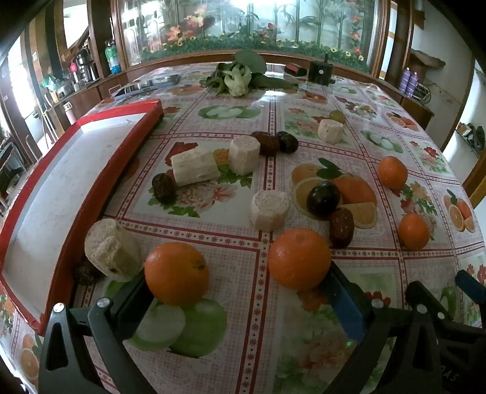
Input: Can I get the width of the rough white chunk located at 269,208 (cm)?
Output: 2.3 centimetres
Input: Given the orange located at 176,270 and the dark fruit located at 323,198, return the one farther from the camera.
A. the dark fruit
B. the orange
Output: A
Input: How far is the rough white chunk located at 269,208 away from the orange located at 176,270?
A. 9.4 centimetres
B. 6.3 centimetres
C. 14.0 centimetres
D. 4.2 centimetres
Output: B
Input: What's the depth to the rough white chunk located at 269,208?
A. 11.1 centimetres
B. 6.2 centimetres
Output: A
